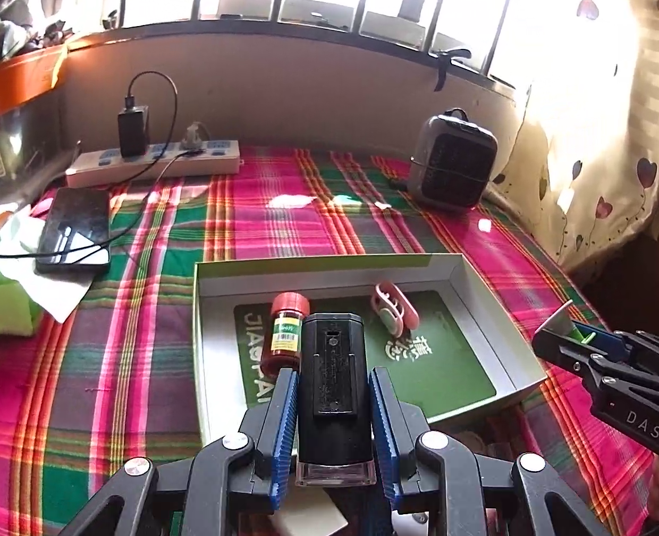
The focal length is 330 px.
**If you measured from the camera, would the point at (357, 136) or the point at (289, 526) be closer? Reply in plain English.**
Of the point at (357, 136) and the point at (289, 526), the camera is closer to the point at (289, 526).

**If you measured from the camera, would the point at (466, 224) or the point at (243, 461) be closer? Reply in plain English.**
Of the point at (466, 224) and the point at (243, 461), the camera is closer to the point at (243, 461).

**If you measured from the camera, would the point at (178, 143) or the point at (355, 237) be closer? Reply in plain English.**
Of the point at (178, 143) and the point at (355, 237), the camera is closer to the point at (355, 237).

**please estimate depth for the point at (89, 82)
Round it. Reply in plain English.**
The distance between the lens and the point at (89, 82) is 16 in.

**How far from the point at (178, 143) is the point at (466, 224)? Round it. Reply in plain English.**
The straight-line distance between the point at (466, 224) and the point at (178, 143) is 17 in.

